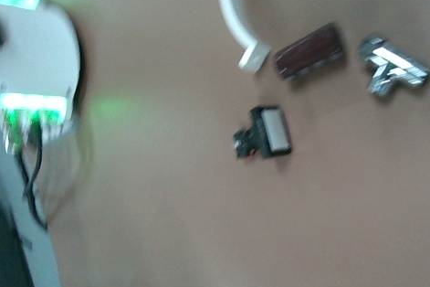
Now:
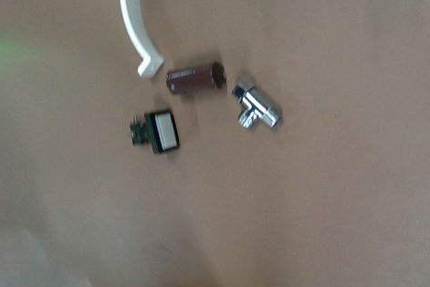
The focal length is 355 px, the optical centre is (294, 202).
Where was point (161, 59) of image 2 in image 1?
[266, 49]
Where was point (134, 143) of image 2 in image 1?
[239, 157]
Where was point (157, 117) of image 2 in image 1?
[264, 112]
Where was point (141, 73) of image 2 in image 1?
[243, 66]
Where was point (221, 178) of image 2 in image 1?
[349, 181]
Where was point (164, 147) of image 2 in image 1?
[274, 148]
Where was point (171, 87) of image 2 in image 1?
[279, 71]
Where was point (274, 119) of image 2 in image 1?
[421, 74]
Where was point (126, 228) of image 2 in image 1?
[232, 270]
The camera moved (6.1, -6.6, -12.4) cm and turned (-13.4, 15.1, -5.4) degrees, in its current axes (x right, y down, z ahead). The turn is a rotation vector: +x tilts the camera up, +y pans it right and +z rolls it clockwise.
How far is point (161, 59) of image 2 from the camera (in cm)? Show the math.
In image 1: (266, 49)
Lens distortion: small
Without the rotation = (266, 49) rotated by (13.4, -15.1, 5.4) degrees = (178, -84)
Parallax in y = -84 - 59 = -143 px
Pixels from centre = -84 - 202 = -286 px
Depth = (focal length * move down - pixels from centre * move ahead) / parallax = (355 * (-6.6) - (-286) * (-12.4)) / (-143) = (-2343 - 3546.4) / (-143) = -5889.4 / (-143) = 41.2 cm
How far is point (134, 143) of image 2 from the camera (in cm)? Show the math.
In image 1: (239, 157)
Lens distortion: small
Without the rotation = (239, 157) rotated by (13.4, -15.1, 5.4) degrees = (139, 50)
Parallax in y = 50 - 143 = -93 px
Pixels from centre = 50 - 202 = -152 px
Depth = (focal length * move down - pixels from centre * move ahead) / parallax = (355 * (-6.6) - (-152) * (-12.4)) / (-93) = (-2343 - 1884.8) / (-93) = -4227.8 / (-93) = 45.5 cm
